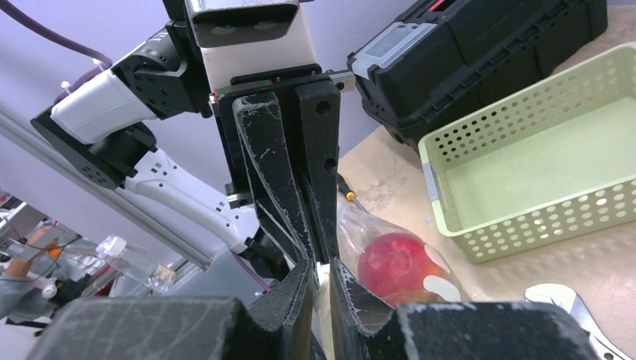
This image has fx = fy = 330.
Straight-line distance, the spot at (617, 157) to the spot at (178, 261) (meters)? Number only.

0.981

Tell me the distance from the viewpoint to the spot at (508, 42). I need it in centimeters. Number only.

50.1

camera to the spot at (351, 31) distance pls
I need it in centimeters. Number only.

70.0

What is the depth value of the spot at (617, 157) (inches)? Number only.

16.0

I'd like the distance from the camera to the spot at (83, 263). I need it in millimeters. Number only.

1624

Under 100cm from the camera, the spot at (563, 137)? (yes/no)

Yes

